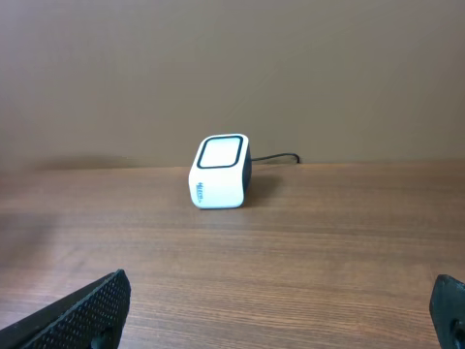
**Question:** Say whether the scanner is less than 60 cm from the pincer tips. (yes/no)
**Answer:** yes

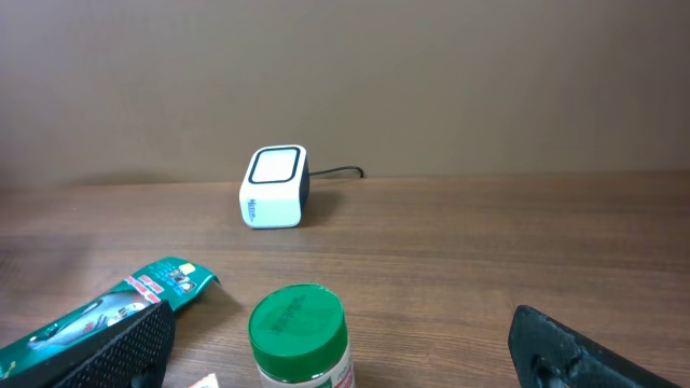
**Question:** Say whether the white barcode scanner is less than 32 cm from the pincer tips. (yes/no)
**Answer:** no

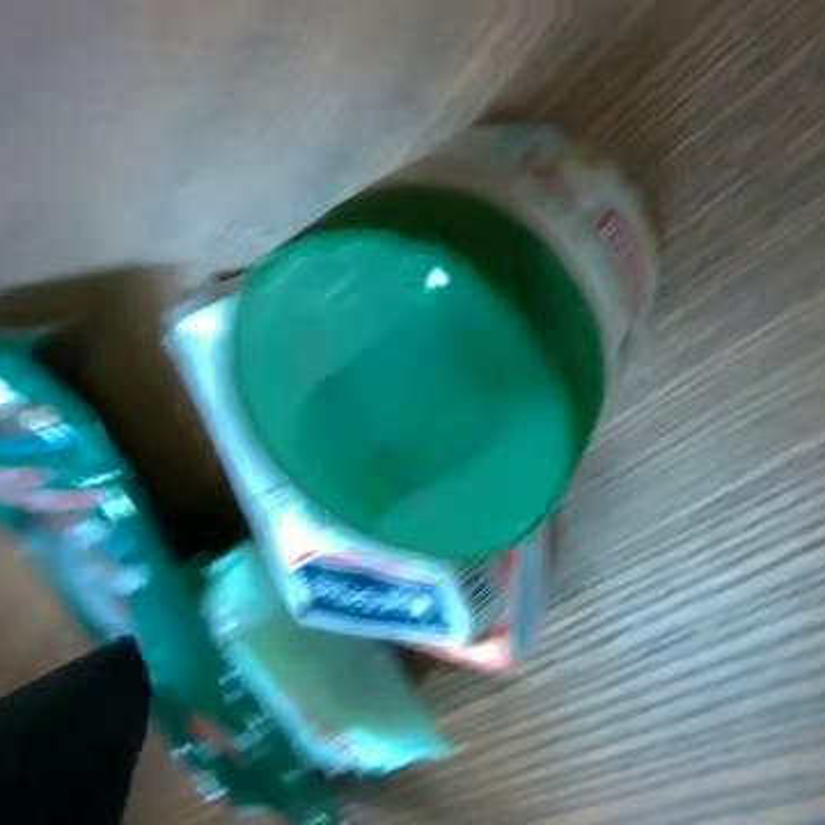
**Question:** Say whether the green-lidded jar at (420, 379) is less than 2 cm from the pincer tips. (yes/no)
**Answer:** no

